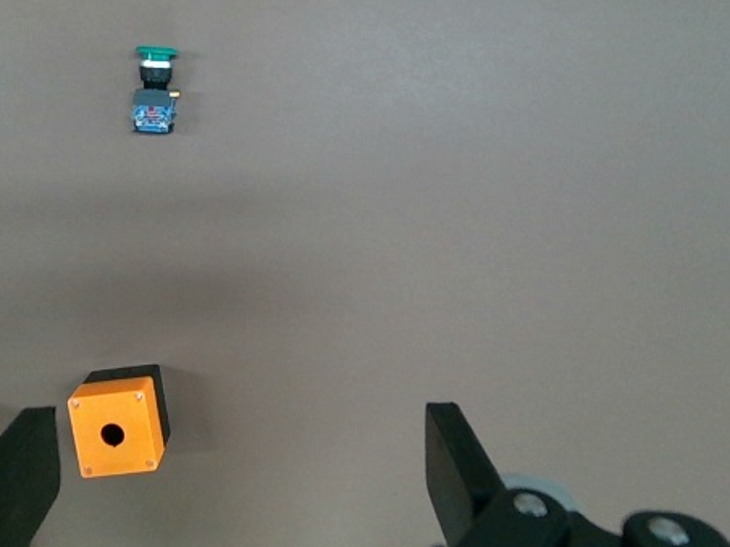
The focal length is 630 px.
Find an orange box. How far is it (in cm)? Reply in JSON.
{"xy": [120, 417], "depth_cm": 56.5}
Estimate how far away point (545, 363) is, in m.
0.609
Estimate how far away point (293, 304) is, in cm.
61.1
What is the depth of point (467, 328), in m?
0.608
